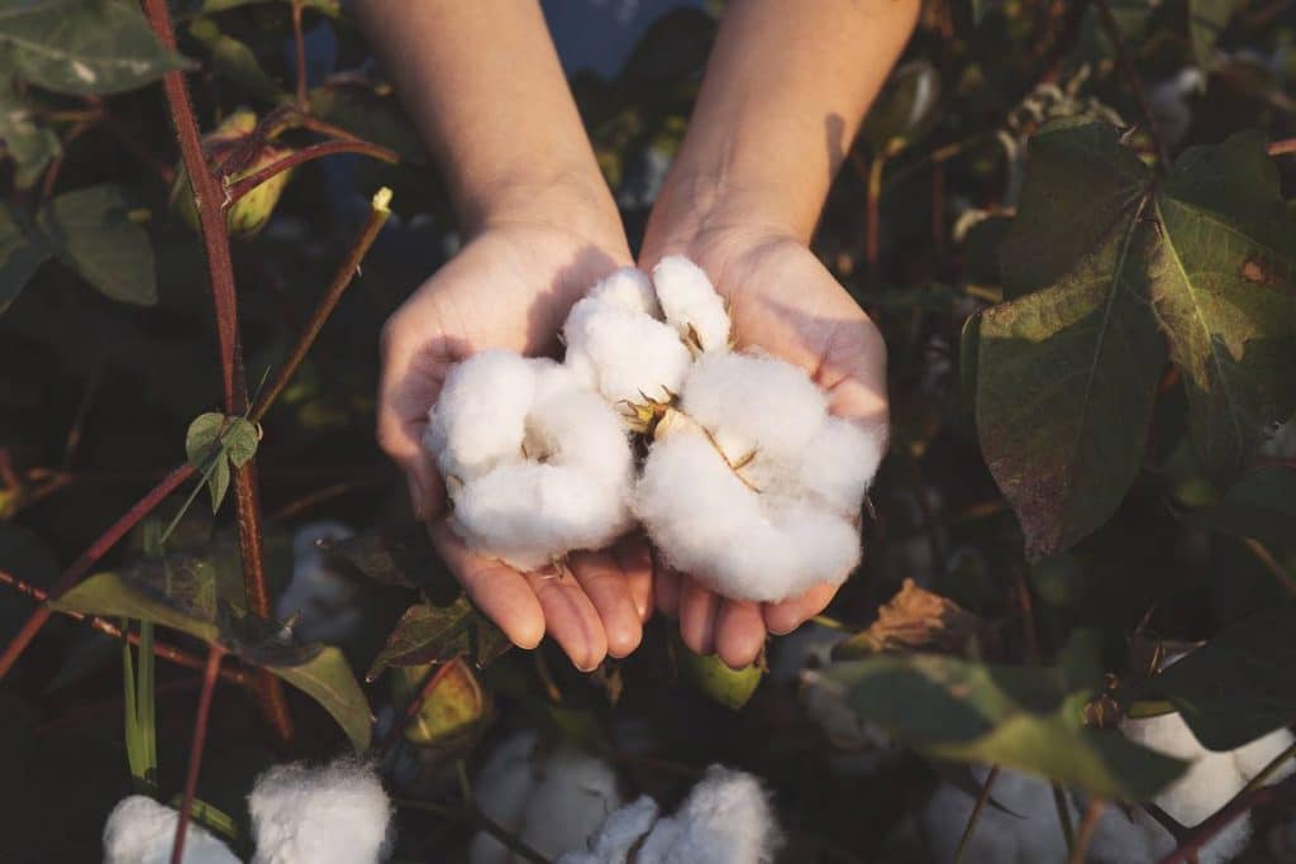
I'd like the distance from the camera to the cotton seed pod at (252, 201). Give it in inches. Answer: 22.9 inches
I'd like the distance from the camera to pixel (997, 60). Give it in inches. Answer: 29.0 inches
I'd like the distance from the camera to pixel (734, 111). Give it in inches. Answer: 25.8 inches
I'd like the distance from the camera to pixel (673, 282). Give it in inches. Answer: 22.7 inches
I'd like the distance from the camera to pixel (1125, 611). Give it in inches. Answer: 24.2 inches
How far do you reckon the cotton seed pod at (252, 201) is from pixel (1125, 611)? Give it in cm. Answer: 34.9 centimeters
